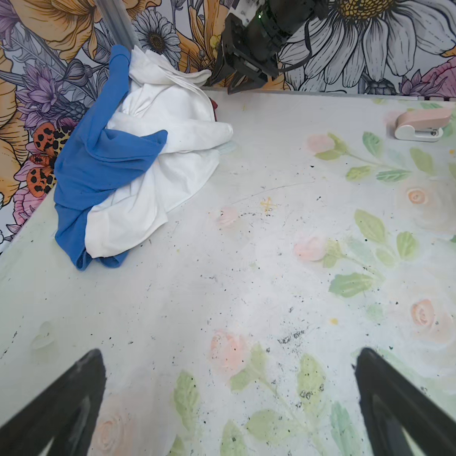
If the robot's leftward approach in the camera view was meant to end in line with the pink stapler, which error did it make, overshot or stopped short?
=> overshot
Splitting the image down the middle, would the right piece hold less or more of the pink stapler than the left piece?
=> more
